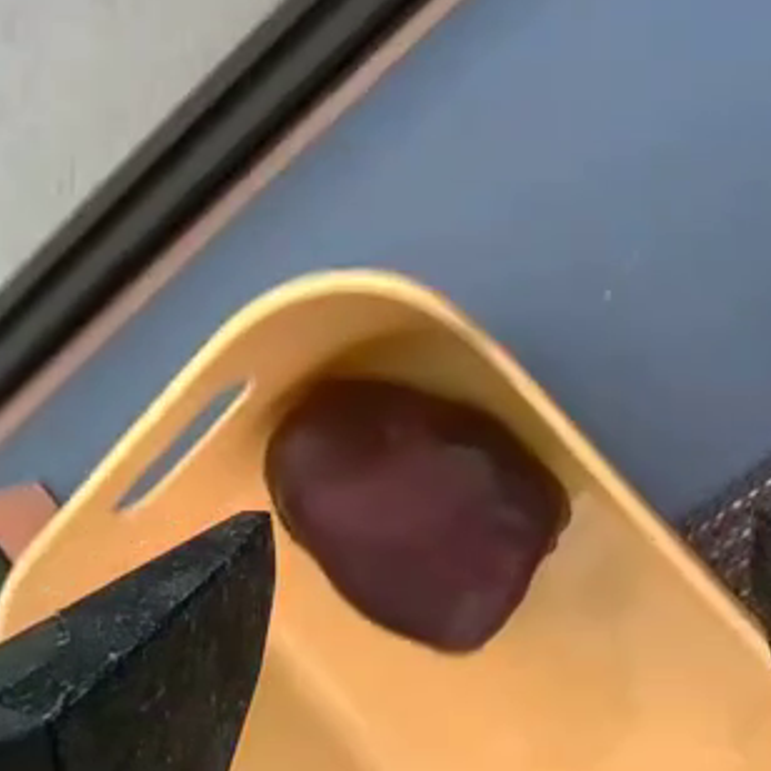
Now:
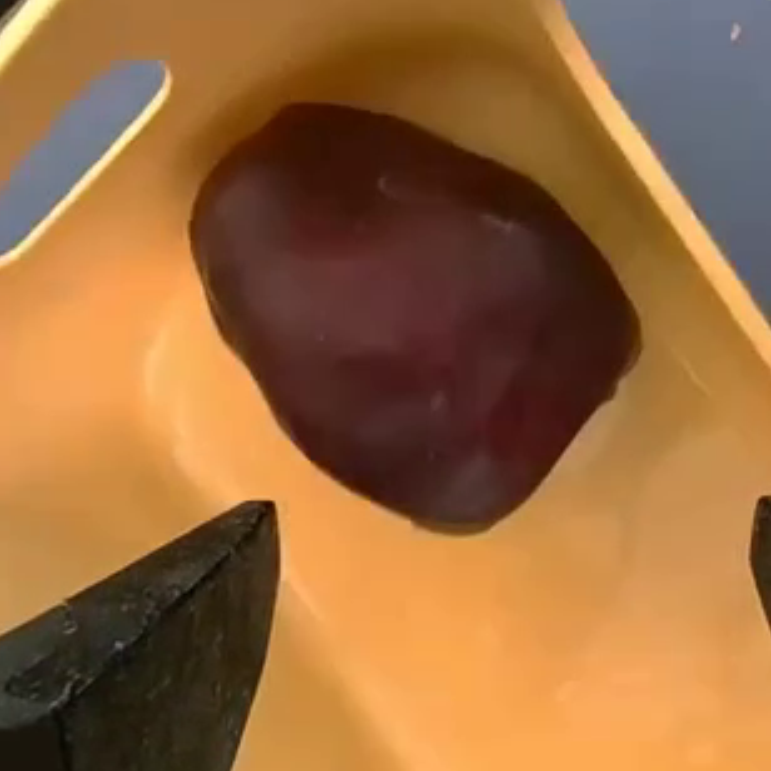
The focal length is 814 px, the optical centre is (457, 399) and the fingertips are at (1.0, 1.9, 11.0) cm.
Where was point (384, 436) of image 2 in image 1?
[407, 593]
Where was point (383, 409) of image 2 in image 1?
[405, 575]
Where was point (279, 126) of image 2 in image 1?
[315, 397]
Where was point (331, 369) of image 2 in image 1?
[367, 552]
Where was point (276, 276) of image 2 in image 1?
[327, 497]
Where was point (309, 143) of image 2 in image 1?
[338, 410]
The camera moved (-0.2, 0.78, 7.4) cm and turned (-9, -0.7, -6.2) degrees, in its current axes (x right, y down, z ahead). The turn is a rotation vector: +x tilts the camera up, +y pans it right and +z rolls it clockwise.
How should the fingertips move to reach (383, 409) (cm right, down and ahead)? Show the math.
In image 1: (405, 575)
Lens distortion: small
Corrected for the turn = (405, 575) rotated by (9, 0.7, 6.2) degrees = (404, 439)
Parallax in y = 439 - 409 = 30 px
Pixels from centre = 439 - 399 = 40 px
Depth = (focal length * move down - pixels from centre * move ahead) / parallax = (814 * 0.78 - 40 * 7.4) / 30 = (634.92 - 296) / 30 = 338.92 / 30 = 11.3 cm
Right of the camera = (x - centre x) * depth / focal length = (383 - 457) * 11.3 / 814 = -1.0 cm
Down from the camera = (y - centre y) * depth / focal length = (409 - 399) * 11.3 / 814 = 0.1 cm
From the fingertips = (right, down, depth) - fingertips = (-1.0, 0.1, 11.3) - (1.0, 1.9, 11.0) = (-2.0, -1.8, 0.3) cm
Between the fingers? maybe
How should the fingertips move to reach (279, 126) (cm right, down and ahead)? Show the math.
In image 1: (315, 397)
Lens distortion: small
Corrected for the turn = (315, 397) rotated by (9, 0.7, 6.2) degrees = (331, 253)
Parallax in y = 253 - 126 = 127 px
Pixels from centre = 253 - 399 = -146 px
Depth = (focal length * move down - pixels from centre * move ahead) / parallax = (814 * 0.78 - (-146) * 7.4) / 127 = (634.92 - (-1080.4)) / 127 = 1715.32 / 127 = 13.5 cm
Right of the camera = (x - centre x) * depth / focal length = (279 - 457) * 13.5 / 814 = -3.0 cm
Down from the camera = (y - centre y) * depth / focal length = (126 - 399) * 13.5 / 814 = -4.5 cm
From the fingertips = (right, down, depth) - fingertips = (-3.0, -4.5, 13.5) - (1.0, 1.9, 11.0) = (-4.0, -6.4, 2.5) cm
Between the fingers? no
